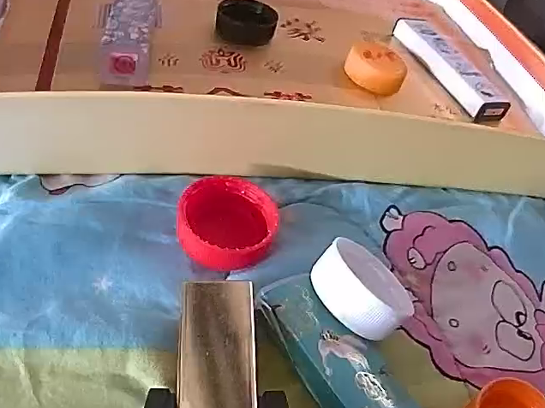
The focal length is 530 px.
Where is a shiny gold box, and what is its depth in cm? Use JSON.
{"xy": [218, 393], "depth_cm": 11.7}
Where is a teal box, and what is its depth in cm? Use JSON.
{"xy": [364, 402], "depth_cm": 12.6}
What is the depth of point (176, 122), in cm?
16.1
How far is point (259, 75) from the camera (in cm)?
22.6
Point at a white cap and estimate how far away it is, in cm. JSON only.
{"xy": [360, 282], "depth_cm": 13.5}
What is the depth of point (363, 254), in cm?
15.2
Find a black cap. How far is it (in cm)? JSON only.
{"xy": [246, 21], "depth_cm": 24.7}
